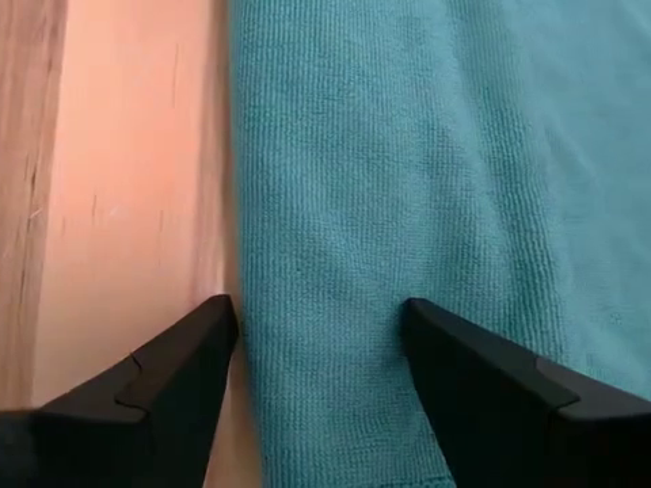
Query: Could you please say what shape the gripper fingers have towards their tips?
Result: Tapered, with rounded tips
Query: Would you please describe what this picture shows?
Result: A teal ribbed cloth lies on a light brown wooden surface, with two dark gripper fingers reaching in from the bottom corners.
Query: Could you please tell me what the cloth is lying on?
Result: The cloth is lying on a wooden surface.
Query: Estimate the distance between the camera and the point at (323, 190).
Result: Around 11.0 centimetres.
